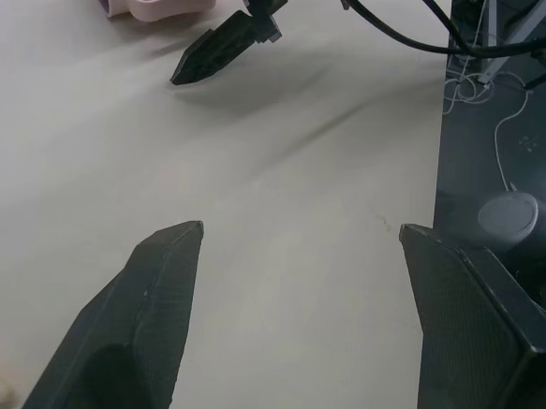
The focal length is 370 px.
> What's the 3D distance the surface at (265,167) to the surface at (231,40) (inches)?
My estimate is 4 inches.
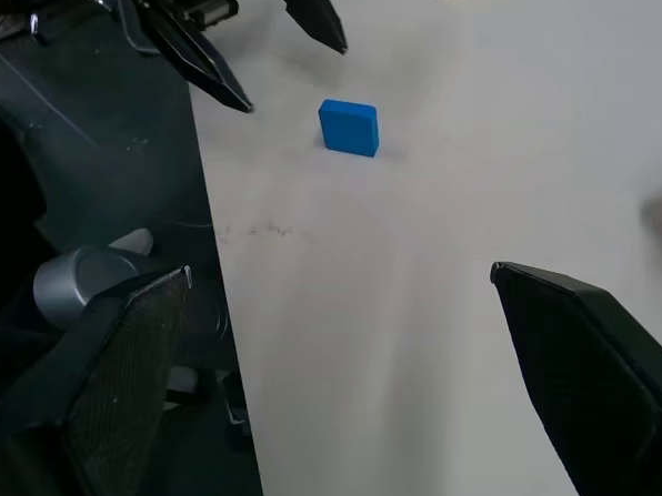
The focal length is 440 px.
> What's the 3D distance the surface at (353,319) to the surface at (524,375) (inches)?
My estimate is 5 inches.
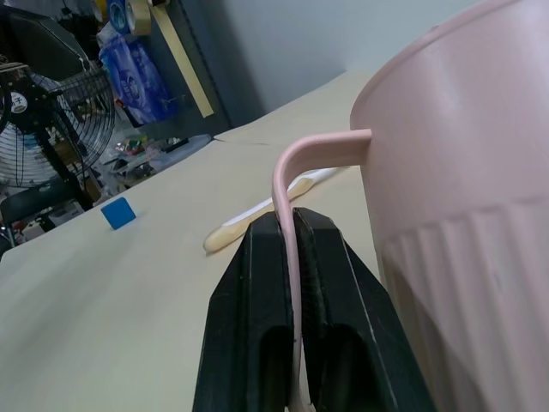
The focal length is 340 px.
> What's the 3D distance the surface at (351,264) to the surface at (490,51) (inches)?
My estimate is 2 inches.
